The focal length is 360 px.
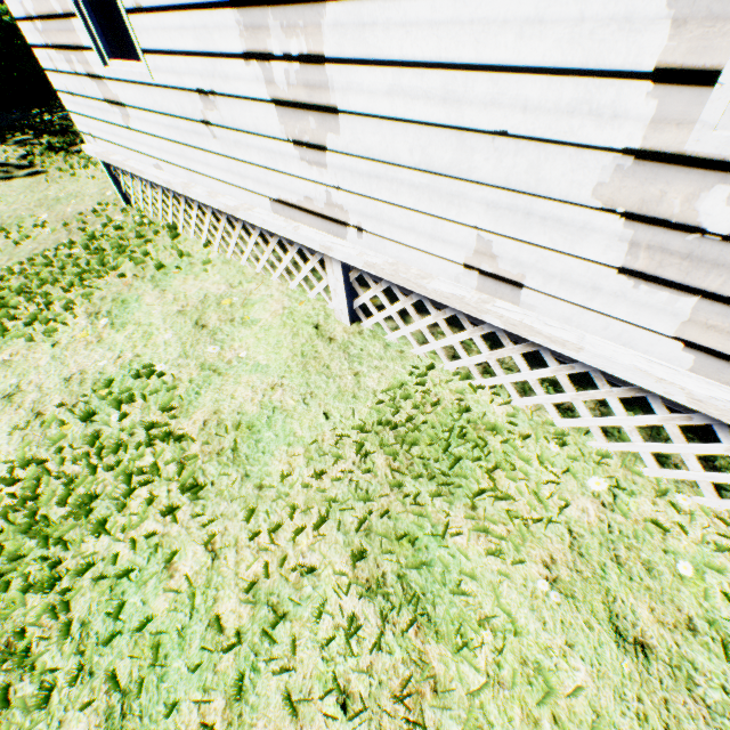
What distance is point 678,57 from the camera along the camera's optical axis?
1.17 meters

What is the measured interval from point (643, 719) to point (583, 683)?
249mm

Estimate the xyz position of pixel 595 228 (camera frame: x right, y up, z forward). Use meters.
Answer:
(1.02, 0.60, 1.62)

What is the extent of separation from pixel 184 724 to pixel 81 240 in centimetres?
592

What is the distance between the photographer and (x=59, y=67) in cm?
442

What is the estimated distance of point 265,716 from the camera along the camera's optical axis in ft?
5.61

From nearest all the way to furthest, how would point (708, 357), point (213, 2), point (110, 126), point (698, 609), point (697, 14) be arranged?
1. point (697, 14)
2. point (708, 357)
3. point (698, 609)
4. point (213, 2)
5. point (110, 126)

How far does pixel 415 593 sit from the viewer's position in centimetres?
196

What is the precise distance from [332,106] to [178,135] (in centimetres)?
222

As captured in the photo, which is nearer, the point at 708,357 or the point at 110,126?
the point at 708,357

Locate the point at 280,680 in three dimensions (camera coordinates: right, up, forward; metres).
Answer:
(-0.42, -1.55, 1.79)

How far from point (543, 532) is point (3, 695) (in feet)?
9.69

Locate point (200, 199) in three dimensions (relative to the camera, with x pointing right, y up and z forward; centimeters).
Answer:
(-171, 172, 379)

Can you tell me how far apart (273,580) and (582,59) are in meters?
2.79

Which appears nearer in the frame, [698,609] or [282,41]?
[698,609]

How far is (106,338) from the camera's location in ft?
12.2

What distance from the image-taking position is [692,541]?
2.08m

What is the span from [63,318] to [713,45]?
5060 millimetres

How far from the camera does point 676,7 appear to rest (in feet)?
3.65

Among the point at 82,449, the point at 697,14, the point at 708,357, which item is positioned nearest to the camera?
the point at 697,14

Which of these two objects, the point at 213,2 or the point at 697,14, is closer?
the point at 697,14

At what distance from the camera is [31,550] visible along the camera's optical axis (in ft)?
7.60

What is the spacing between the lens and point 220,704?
1770mm
